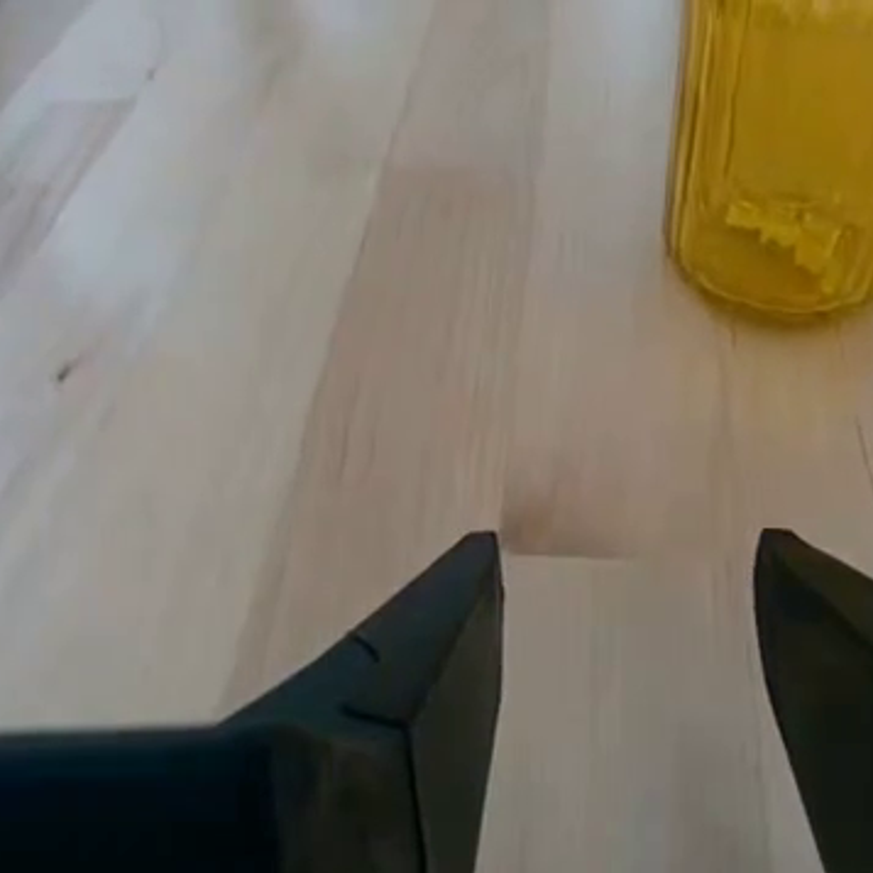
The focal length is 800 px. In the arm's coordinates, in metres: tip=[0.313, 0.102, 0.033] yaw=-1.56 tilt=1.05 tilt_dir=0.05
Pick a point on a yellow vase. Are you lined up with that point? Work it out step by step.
Yellow vase: pixel (827, 84)
Going straight down, the gripper lands at: (627, 691)
Gap right in the image ≈ 0.042 m
Gap up in the image ≈ 0.092 m
Image right, in the arm's axes = (cos(yaw), sin(yaw)) = (cos(-1.56), sin(-1.56)) = (0.011, -1.000)
Image up, in the arm's axes = (-sin(yaw), cos(yaw)) = (1.000, 0.011)
Move = gap right * image right + gap up * image up = 0.042 * (0.011, -1.000) + 0.092 * (1.000, 0.011) = (0.092, -0.041) m
Goal = tip + move = (0.313, 0.102) + (0.092, -0.041) = (0.405, 0.061) m
Distance to move = sqrt(0.092^2 + (-0.041)^2) = 0.101 m
Lined up (within 0.02 m)? 0.101 >= 0.02, so no
